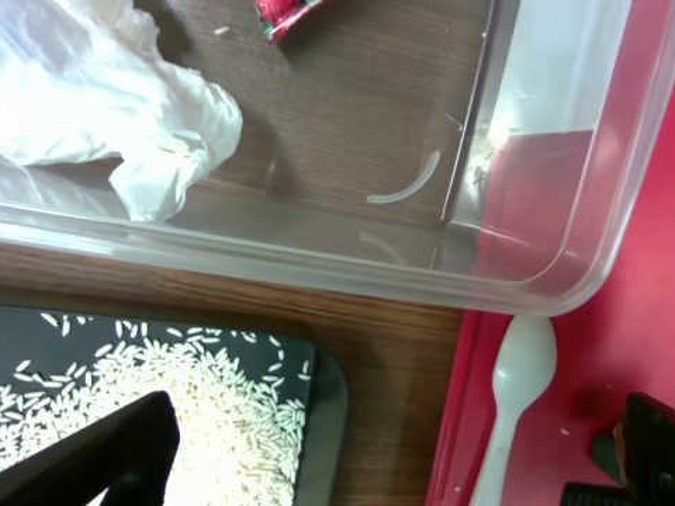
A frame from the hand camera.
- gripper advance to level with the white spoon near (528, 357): 106 mm.
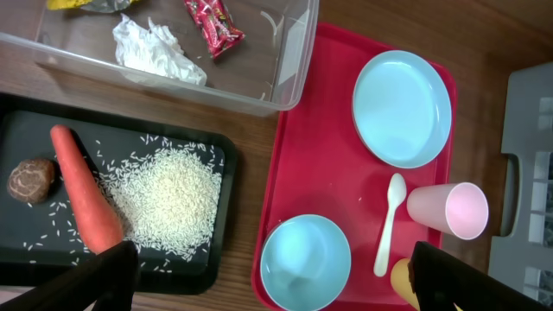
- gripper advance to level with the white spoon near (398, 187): 301 mm.
